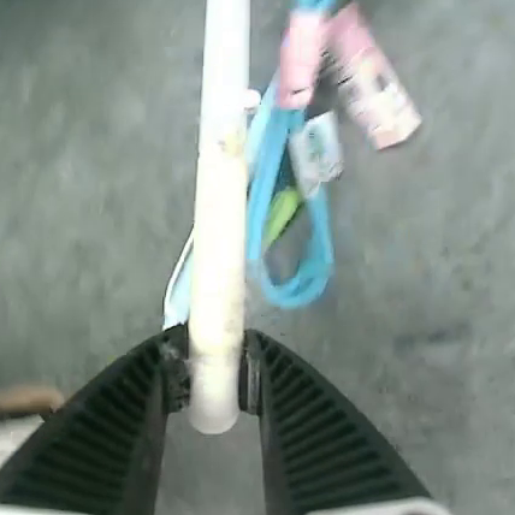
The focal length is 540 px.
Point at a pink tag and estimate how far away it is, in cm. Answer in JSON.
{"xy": [377, 99], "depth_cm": 23.4}
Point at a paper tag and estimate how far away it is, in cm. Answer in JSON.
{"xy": [315, 147], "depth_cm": 24.0}
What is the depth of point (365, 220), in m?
0.253
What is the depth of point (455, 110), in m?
0.258
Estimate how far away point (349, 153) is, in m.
0.248
